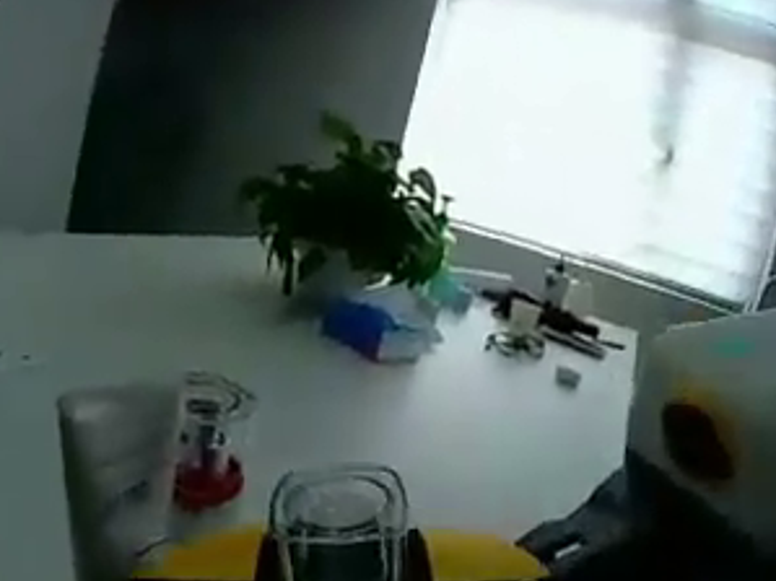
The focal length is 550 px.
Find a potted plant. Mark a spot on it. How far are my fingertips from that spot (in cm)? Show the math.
Where the fingertips would meet: at (333, 490), depth ≈ 12.4 cm
Potted plant: at (354, 221), depth ≈ 99.0 cm
Ahead = object depth − fingertip depth = 99.0 − 12.4 = 86.6 cm
Right of the fingertips ≈ 2.0 cm
Down from the fingertips ≈ -15.4 cm
Total distance = √(ahead² + right² + down²) = √(86.6² + 2.0² + (-15.4)²) = 88.0 cm
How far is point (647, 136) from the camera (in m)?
2.067
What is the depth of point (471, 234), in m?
2.446
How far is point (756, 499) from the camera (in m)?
0.094
